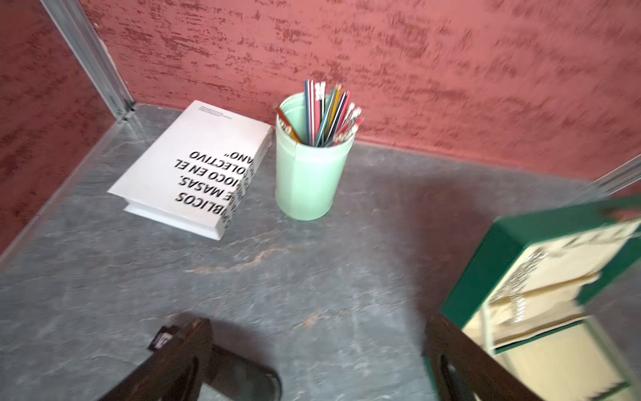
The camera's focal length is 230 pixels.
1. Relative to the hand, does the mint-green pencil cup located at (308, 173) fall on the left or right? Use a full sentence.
Relative to the gripper, the mint-green pencil cup located at (308, 173) is on the left.
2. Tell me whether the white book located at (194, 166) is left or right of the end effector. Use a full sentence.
To line up with the white book located at (194, 166), the gripper must shift left.
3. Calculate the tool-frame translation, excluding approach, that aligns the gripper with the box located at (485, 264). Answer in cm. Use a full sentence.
The in-plane displacement from the gripper axis to the box located at (485, 264) amounts to 14.2 centimeters right and 4.5 centimeters down.
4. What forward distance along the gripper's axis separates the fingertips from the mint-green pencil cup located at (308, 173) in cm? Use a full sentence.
The gripper's remaining advance to be level with the mint-green pencil cup located at (308, 173) is 21.1 centimeters.
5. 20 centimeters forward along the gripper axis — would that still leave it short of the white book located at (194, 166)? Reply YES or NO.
YES
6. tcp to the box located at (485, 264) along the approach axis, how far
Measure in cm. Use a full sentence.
The forward offset of the box located at (485, 264) from the gripper's fingertips along the gripper's pointing direction is 8.5 centimeters.
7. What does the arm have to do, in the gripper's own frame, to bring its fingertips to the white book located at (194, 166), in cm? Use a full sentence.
Using the gripper's own axes, the move from the fingertips to the white book located at (194, 166) is 19.5 centimeters left, 3.0 centimeters down and 27.7 centimeters forward.
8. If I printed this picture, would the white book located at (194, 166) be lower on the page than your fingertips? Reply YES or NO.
NO.
